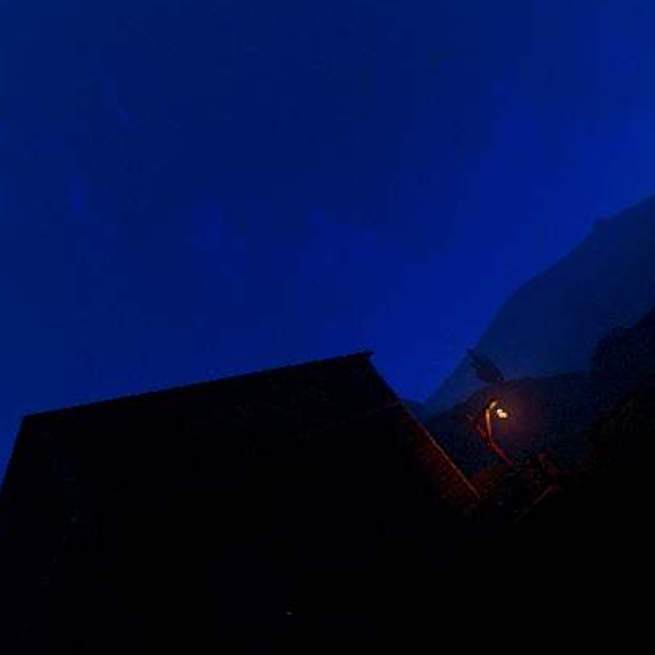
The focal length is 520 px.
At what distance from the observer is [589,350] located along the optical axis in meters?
61.4

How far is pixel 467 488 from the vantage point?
15.6 metres

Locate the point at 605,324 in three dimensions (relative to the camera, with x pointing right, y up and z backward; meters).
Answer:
(34.13, 0.31, -60.22)

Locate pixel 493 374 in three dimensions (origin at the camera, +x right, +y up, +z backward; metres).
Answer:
(13.46, -3.92, -41.06)

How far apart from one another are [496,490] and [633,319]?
50748 millimetres

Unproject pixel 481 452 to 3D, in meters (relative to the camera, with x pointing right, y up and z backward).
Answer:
(9.42, -7.75, -30.95)

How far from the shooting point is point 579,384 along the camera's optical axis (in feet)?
120

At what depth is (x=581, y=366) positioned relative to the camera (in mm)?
61805

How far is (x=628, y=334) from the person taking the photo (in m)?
29.1

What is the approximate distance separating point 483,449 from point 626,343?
10.6 meters

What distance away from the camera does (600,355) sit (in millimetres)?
30731

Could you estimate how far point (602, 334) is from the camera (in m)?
60.3

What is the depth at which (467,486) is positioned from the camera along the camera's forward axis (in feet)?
51.4

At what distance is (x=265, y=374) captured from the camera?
14877mm
